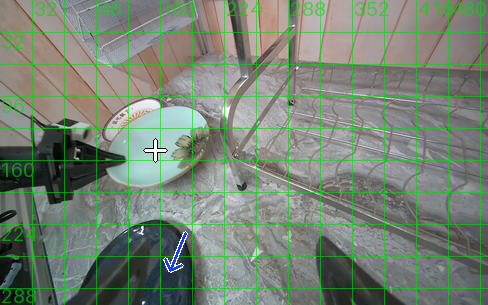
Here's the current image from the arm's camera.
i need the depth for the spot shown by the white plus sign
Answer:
0.358 m
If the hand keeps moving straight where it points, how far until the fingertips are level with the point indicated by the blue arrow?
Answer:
0.074 m
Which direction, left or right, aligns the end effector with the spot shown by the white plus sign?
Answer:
left
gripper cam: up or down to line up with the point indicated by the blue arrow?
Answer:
down
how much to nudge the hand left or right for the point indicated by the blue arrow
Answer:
0.079 m to the left
